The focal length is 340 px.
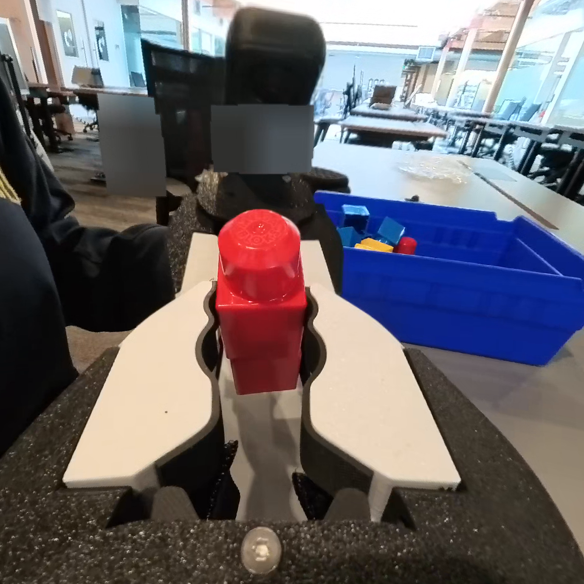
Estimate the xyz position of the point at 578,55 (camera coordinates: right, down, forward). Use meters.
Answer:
(3.983, -3.289, 5.487)

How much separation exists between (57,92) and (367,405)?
4856 mm

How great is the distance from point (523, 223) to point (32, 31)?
22.031 ft

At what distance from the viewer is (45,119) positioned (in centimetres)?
388.6

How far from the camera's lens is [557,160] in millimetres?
3967

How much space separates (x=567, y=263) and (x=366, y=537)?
44.1 centimetres

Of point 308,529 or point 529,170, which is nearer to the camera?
point 308,529

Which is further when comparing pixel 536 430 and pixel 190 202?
pixel 536 430

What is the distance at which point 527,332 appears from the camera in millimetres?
353

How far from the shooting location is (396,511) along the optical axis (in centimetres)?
6.0

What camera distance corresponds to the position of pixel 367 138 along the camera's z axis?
117.44 inches

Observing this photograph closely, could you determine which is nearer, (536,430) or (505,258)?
(536,430)

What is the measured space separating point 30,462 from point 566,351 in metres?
0.496

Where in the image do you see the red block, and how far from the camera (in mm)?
(261, 322), 114 mm

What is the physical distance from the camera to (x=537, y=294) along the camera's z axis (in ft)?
1.078

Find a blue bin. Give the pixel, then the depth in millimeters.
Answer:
(471, 295), 337 millimeters

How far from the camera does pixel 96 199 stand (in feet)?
9.237

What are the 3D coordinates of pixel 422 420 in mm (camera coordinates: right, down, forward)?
(27, 27, 73)

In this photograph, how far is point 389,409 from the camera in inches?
2.96
